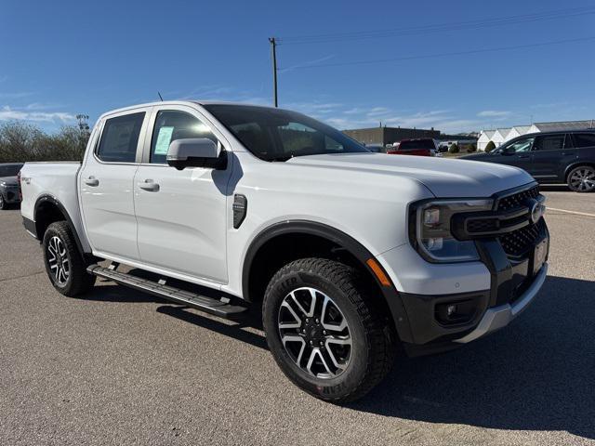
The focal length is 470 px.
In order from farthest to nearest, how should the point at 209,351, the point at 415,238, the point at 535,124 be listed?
the point at 535,124
the point at 209,351
the point at 415,238

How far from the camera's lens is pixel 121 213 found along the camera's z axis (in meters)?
4.04

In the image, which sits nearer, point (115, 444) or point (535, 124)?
point (115, 444)

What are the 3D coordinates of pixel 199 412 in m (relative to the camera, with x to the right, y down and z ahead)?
(-0.58, 1.11, 2.76)

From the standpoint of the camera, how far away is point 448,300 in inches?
93.1

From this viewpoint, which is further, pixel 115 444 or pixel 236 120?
pixel 236 120

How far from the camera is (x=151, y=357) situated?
11.5ft

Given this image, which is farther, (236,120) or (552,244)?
(552,244)

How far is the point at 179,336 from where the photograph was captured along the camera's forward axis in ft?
12.8

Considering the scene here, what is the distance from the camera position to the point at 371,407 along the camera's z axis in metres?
2.78

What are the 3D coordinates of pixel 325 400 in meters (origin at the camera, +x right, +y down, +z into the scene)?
(0.17, 1.07, 2.82)

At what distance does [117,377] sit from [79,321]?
4.36 feet

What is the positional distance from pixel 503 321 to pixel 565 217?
23.5 ft

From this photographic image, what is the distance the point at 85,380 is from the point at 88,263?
6.15ft

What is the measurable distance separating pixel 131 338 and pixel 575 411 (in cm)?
317

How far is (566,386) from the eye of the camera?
2908 mm

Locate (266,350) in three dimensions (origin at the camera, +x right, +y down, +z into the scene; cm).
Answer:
(-24, 98, 360)

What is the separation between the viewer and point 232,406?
2818 millimetres

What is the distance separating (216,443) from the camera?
2.47 m

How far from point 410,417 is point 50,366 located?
253cm

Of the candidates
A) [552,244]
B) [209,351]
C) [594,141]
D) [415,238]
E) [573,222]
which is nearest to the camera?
[415,238]

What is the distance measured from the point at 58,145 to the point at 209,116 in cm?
3464

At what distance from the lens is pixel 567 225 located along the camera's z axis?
788 cm
